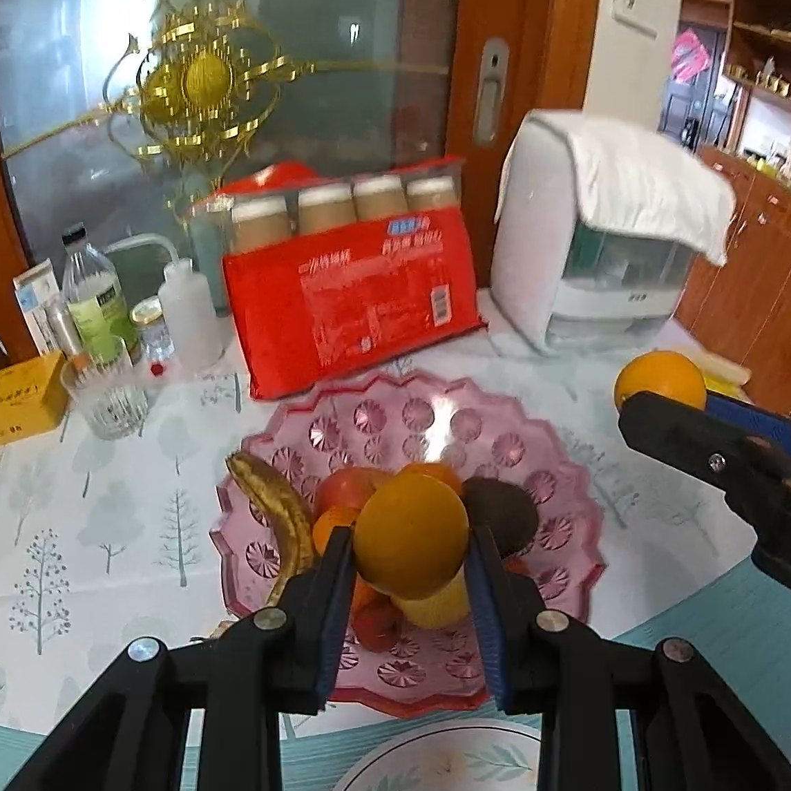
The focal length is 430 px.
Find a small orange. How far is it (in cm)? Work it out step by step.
Location: (335, 515)
Opposite edges: (313, 543), (348, 508)
Apparent span = √((348 - 313)² + (543 - 508)²) = 49 px
Real span ≈ 3.1 cm
Distance from the camera = focal length × real span / apparent span = 430 × 3.1 / 49 = 27.2 cm
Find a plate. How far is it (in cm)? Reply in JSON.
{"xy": [385, 421], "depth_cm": 37.5}
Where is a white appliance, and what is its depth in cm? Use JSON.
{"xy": [607, 209], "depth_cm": 33.5}
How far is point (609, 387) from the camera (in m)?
0.487
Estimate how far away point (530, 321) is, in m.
0.488
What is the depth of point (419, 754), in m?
0.229
